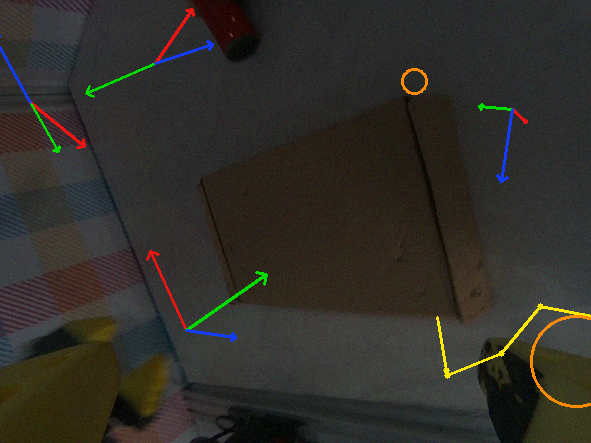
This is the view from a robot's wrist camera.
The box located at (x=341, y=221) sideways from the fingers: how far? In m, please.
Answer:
0.039 right
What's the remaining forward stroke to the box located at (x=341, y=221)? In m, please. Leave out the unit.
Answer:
0.199
